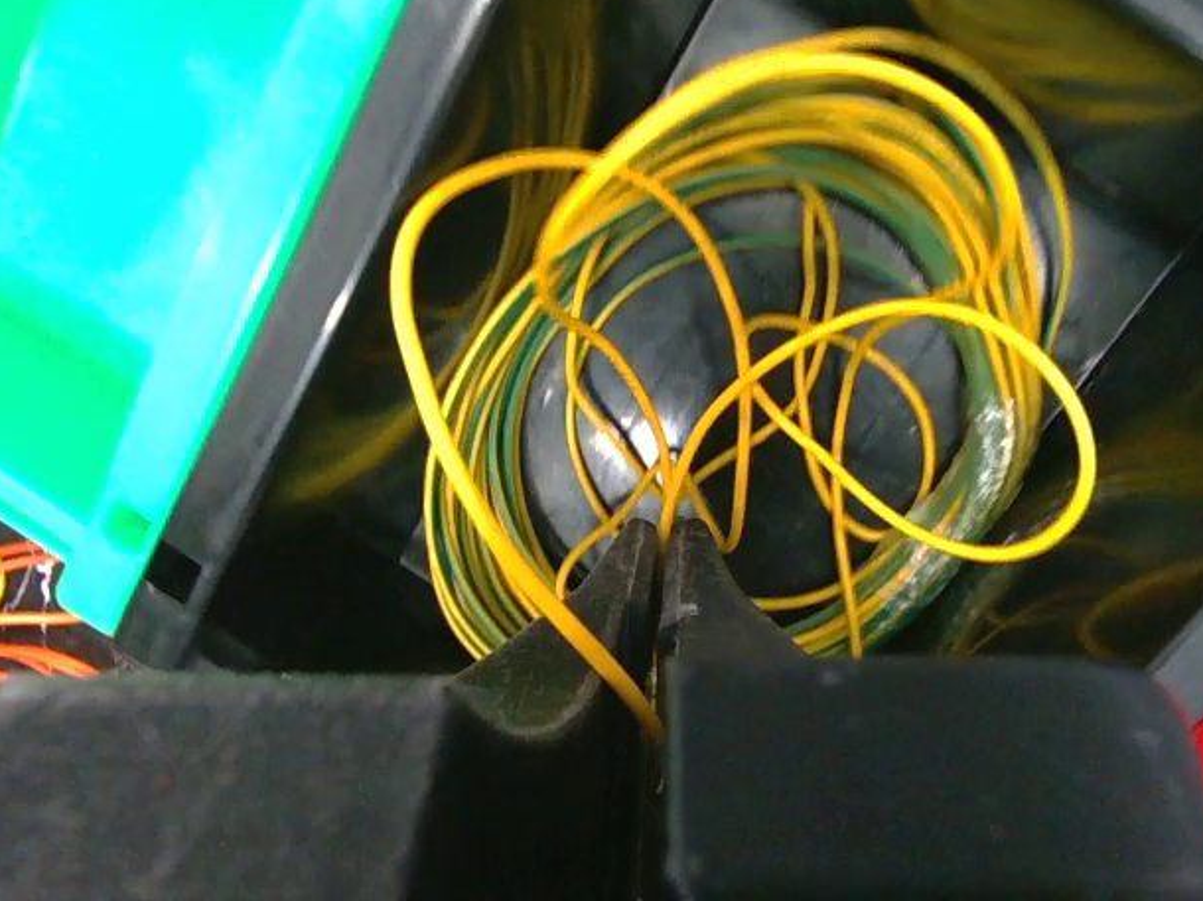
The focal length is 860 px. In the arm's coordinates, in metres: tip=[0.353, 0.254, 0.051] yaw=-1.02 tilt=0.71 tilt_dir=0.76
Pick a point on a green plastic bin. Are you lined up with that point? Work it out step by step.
Green plastic bin: at (117, 93)
Going straight down, the gripper lands at: (688, 502)
Error right in the picture ≈ -0.122 m
Error up in the picture ≈ 0.083 m
Picture right, in the arm's axes = (cos(yaw), sin(yaw)) = (cos(-1.02), sin(-1.02)) = (0.523, -0.852)
Picture up, in the arm's axes = (-sin(yaw), cos(yaw)) = (0.852, 0.523)
Move = error right × picture right + error up × picture up = -0.122 × (0.523, -0.852) + 0.083 × (0.852, 0.523) = (0.007, 0.147) m
New position = tip + move = (0.353, 0.254) + (0.007, 0.147) = (0.360, 0.401) m
Distance to move = √(0.007² + 0.147²) = 0.147 m
Lined up (within 0.02 m)? 0.147 ≥ 0.02, so no
